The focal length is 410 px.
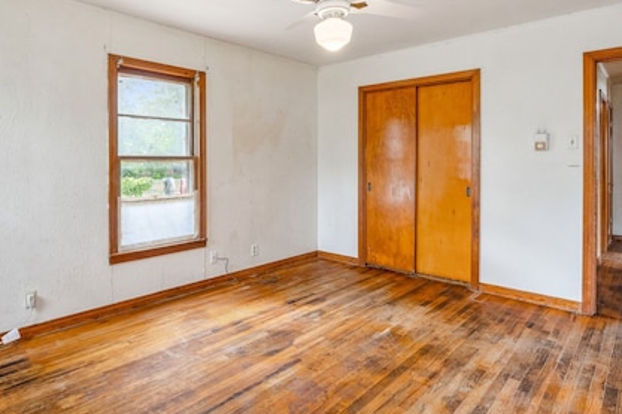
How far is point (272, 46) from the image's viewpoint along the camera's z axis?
4.38m

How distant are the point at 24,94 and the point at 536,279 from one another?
15.2 ft

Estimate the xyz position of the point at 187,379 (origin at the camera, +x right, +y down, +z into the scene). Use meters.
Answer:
(-0.76, 1.03, 2.52)

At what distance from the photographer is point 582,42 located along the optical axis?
3.63 m

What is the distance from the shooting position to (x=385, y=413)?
2.28m

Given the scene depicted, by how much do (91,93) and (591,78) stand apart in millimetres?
4246

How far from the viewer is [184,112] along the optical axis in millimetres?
3979

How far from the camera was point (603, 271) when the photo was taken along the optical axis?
16.9 feet

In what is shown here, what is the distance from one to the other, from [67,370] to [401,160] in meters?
3.81

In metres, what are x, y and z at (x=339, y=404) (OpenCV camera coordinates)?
(0.14, 1.05, 2.34)

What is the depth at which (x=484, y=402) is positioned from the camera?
7.91ft

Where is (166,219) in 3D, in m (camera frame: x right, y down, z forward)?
(-1.43, 0.11, 3.90)

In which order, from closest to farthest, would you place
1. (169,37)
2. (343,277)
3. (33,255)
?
(33,255) → (169,37) → (343,277)

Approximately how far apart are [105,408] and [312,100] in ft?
13.8

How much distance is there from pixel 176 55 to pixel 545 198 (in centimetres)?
372

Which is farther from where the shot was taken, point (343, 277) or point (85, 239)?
point (343, 277)

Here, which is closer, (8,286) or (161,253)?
(8,286)

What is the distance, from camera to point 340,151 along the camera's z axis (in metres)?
5.34

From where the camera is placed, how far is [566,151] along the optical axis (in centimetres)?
382

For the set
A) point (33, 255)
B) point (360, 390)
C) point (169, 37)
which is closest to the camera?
point (360, 390)

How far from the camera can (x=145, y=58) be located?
11.5 feet

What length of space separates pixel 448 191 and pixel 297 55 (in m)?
2.34
